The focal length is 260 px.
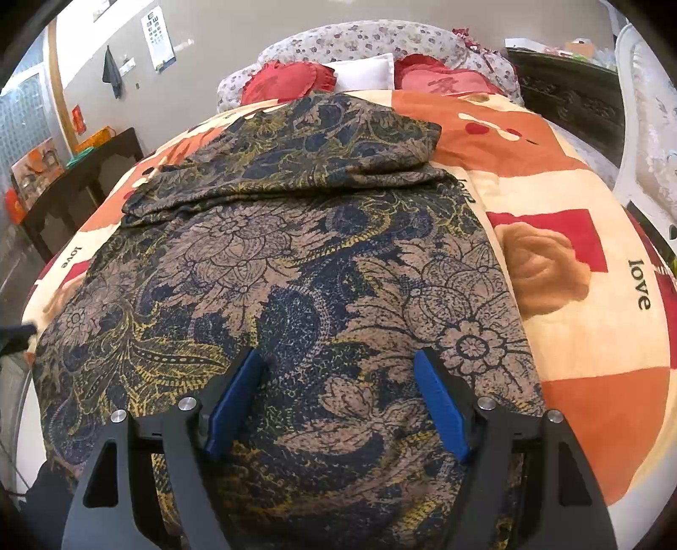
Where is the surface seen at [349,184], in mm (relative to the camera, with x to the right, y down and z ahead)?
(7, -76, 191)

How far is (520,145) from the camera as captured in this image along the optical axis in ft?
0.855

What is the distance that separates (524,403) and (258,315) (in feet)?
0.434

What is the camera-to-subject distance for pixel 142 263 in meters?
0.189

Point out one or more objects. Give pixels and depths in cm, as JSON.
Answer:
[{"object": "patterned garment", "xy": [275, 262], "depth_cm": 15.2}, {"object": "bed", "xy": [550, 178], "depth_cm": 22.2}]

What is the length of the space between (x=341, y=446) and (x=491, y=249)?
144mm

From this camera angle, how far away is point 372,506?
0.205ft

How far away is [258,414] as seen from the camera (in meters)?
0.088

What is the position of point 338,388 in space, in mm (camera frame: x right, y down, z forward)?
(-1, 40, 93)

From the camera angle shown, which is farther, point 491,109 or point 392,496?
point 491,109

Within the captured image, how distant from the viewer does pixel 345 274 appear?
13.6cm

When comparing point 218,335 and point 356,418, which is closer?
point 356,418

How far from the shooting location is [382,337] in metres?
0.108

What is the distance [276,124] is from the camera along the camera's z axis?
0.343 metres

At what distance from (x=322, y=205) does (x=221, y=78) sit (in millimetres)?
1556

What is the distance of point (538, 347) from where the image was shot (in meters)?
0.150
